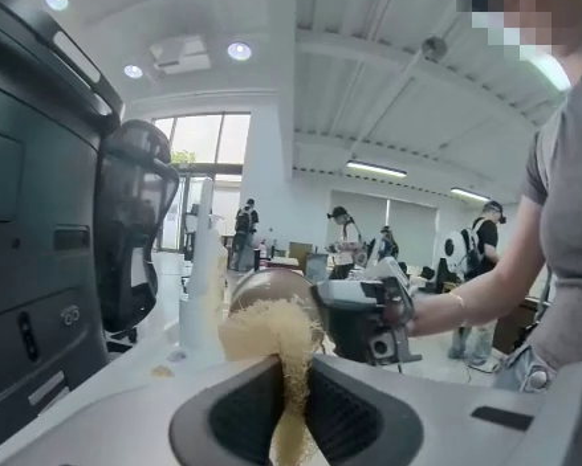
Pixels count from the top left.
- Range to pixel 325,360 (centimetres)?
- Approximately 8.3 cm.
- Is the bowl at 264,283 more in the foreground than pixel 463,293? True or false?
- True.
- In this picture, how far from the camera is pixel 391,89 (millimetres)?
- Approximately 1907 mm.
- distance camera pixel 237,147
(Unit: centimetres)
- Approximately 462.8 cm.
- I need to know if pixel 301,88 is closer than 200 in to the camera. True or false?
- True.
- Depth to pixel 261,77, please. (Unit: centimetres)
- Approximately 379.3 cm.
